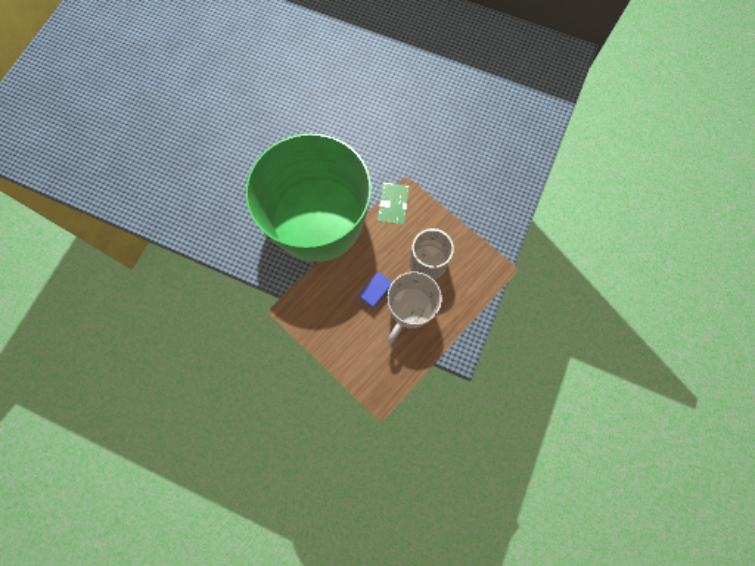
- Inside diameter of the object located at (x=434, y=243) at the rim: 7 cm
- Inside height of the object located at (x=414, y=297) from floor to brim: 8 cm
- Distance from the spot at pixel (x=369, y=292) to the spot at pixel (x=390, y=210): 19 cm
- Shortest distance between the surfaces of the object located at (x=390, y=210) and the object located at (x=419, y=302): 13 cm
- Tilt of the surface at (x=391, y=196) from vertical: 90°
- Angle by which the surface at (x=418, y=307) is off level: 0°
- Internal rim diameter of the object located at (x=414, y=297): 9 cm
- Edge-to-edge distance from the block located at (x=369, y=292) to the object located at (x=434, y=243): 5 cm
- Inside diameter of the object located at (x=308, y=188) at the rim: 21 cm
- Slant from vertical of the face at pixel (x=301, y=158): 8°
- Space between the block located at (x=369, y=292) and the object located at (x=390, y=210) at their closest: 11 cm
